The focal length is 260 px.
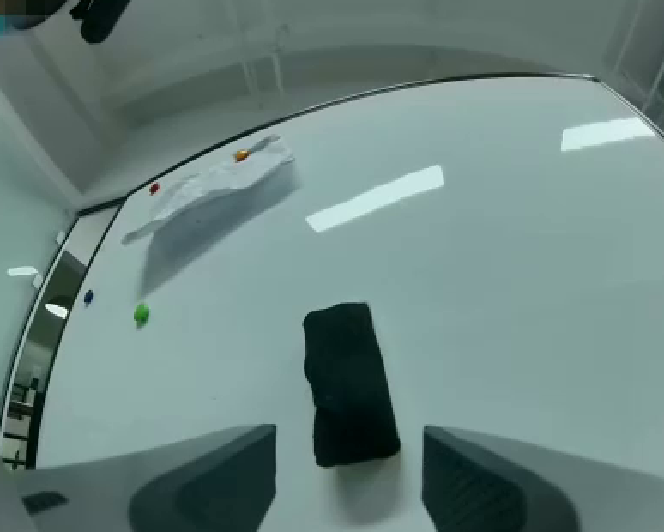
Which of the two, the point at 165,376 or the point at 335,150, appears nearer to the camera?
the point at 165,376

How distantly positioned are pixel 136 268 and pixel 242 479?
1.534 feet

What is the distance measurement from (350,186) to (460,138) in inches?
6.40

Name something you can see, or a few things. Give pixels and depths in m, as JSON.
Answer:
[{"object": "eraser", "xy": [349, 380], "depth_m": 0.152}]

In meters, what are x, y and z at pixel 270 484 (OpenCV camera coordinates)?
(-0.027, 0.090, 0.084)

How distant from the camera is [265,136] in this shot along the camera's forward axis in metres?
0.50

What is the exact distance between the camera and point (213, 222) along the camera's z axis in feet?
1.25

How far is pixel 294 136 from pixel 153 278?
0.34 m

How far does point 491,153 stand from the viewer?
0.902 feet

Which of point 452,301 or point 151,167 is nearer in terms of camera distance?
point 452,301

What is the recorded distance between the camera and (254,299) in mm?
263

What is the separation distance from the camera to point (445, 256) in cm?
21.8

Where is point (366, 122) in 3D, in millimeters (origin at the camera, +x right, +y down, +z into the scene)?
(54, -236, 402)

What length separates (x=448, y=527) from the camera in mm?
63

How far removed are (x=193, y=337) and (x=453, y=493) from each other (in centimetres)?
28.2

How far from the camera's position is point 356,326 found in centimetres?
17.1

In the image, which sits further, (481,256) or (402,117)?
(402,117)

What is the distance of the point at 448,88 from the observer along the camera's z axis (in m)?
0.41
